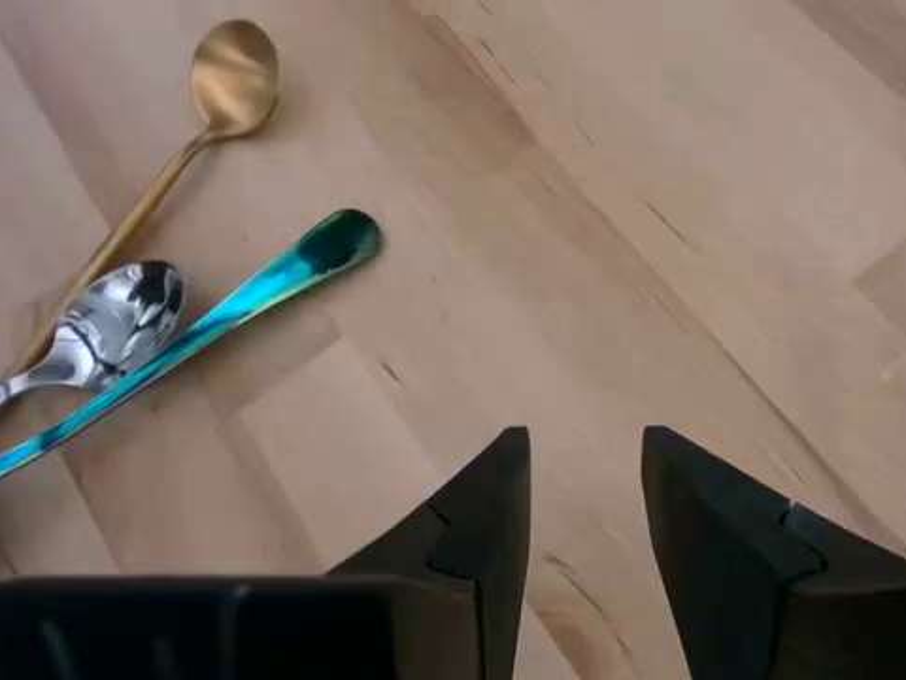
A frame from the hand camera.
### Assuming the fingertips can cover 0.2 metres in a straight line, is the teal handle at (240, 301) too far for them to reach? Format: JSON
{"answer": false}

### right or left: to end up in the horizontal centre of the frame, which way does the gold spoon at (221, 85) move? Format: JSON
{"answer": "right"}

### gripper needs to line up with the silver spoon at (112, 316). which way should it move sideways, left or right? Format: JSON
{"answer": "left"}

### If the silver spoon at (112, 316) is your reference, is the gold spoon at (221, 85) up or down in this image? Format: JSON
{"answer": "up"}

